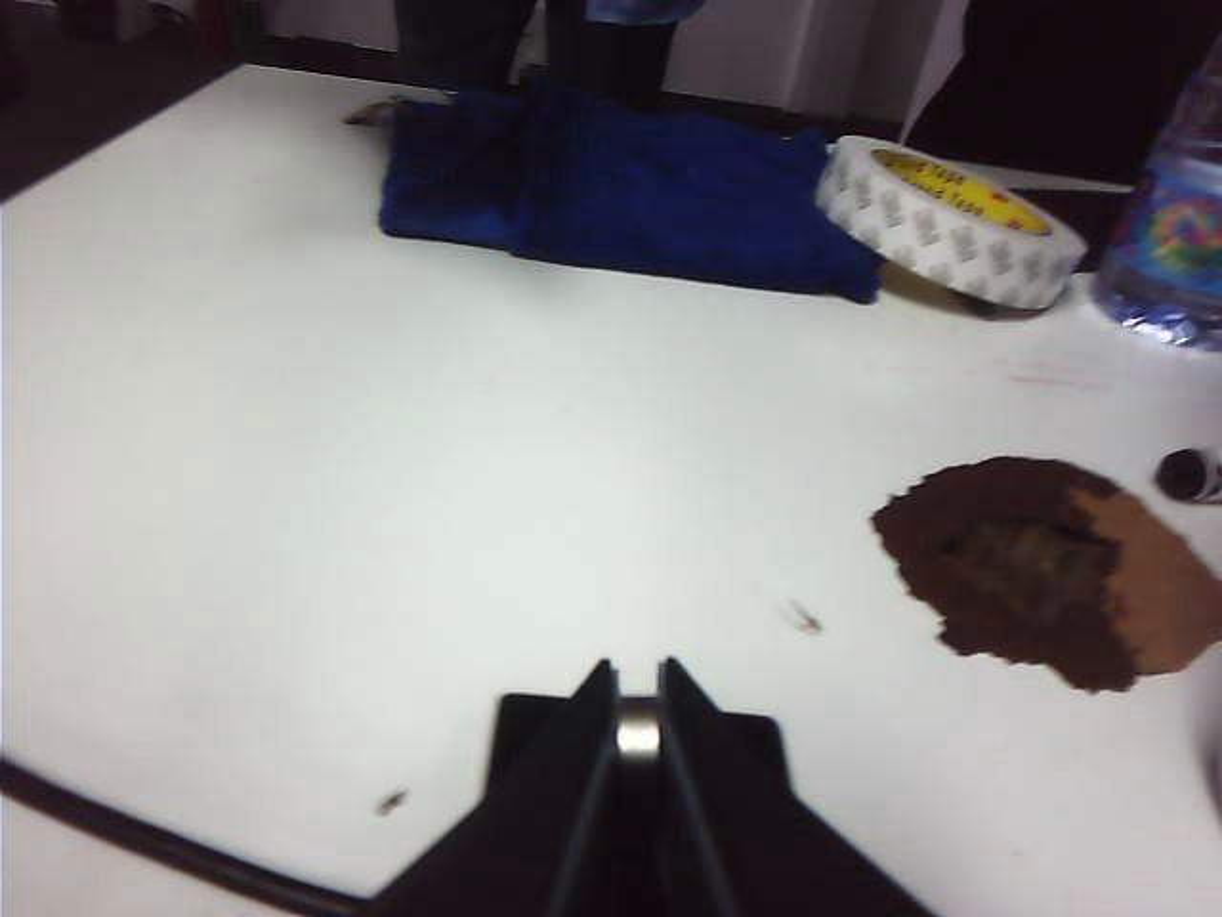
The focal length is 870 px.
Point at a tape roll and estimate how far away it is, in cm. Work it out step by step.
Pixel: (951, 218)
Opposite edges: (826, 168), (1069, 283)
Apparent span = √((1069 − 826)² + (283 − 168)²) = 269 px
True span ≈ 11.4 cm
Distance from the camera = focal length × true span ÷ apparent span = 870 × 11.4 ÷ 269 = 36.9 cm
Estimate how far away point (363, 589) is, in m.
0.20
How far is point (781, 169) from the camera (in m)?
0.42
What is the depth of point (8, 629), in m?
0.18
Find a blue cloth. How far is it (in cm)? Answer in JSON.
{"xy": [611, 182], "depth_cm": 37.1}
